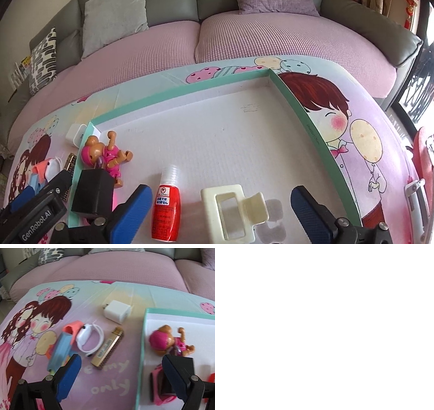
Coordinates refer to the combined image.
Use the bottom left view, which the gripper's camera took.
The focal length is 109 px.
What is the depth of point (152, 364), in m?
0.163
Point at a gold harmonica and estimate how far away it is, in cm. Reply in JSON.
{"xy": [107, 348], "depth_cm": 17.3}
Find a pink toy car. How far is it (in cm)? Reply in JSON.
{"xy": [158, 388], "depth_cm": 12.1}
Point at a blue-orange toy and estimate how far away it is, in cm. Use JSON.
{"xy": [62, 347], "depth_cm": 14.1}
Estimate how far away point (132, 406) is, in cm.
12.7
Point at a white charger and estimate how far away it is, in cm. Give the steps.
Location: (117, 311)
Edge pixels: (106, 306), (128, 316)
Size in pixels = √((128 − 106)² + (316 − 306)²) = 24 px
Physical size ≈ 5.1 cm
Distance from the camera = focal length × physical size ÷ size in pixels = 109 × 5.1 ÷ 24 = 23.2 cm
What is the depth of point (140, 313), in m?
0.238
